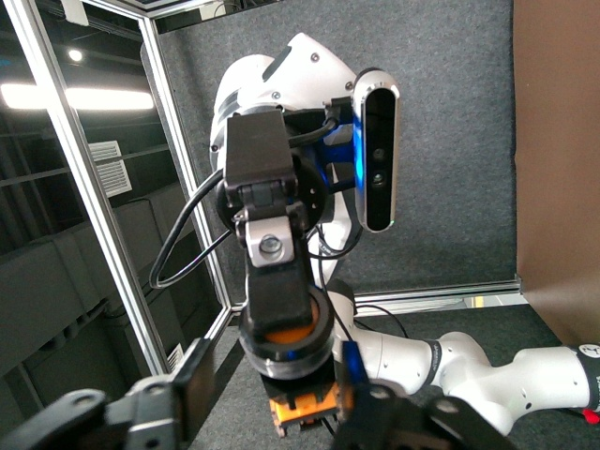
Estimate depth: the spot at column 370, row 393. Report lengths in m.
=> 0.113 m.
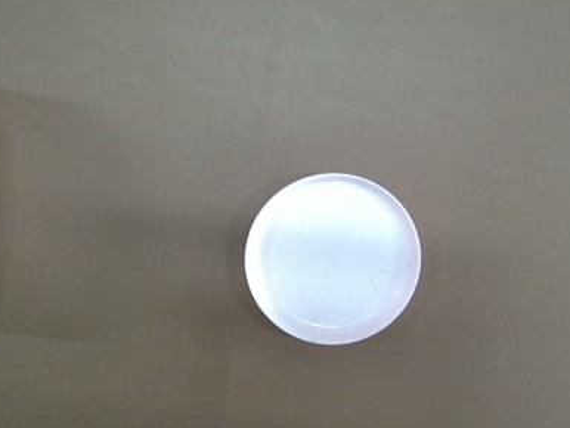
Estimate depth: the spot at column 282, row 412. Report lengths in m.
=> 0.643 m.
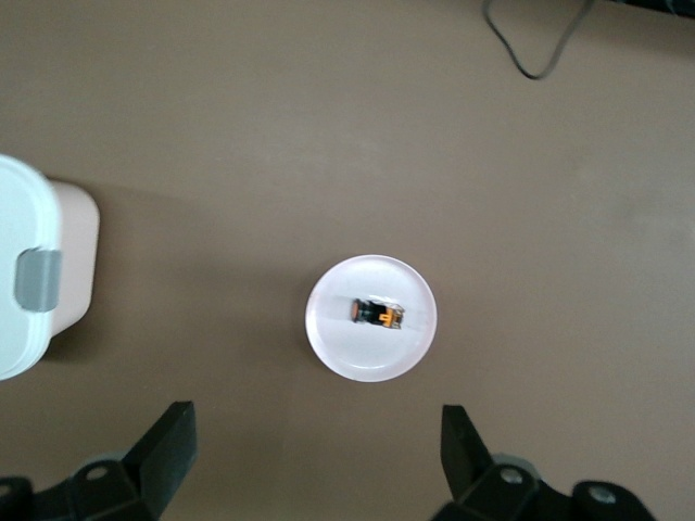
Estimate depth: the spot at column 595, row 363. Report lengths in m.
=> 0.643 m.
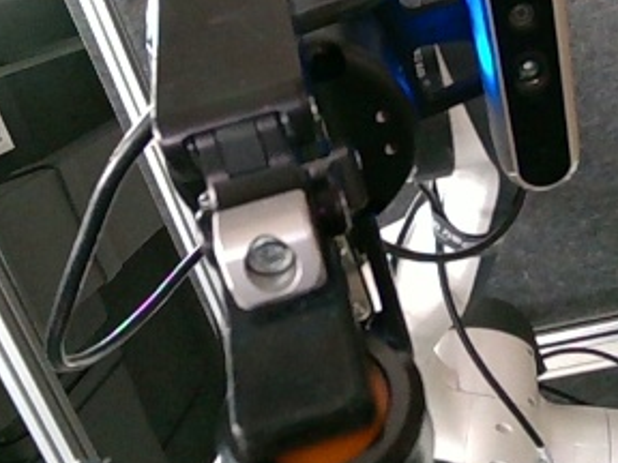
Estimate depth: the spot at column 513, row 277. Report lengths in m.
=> 1.530 m.
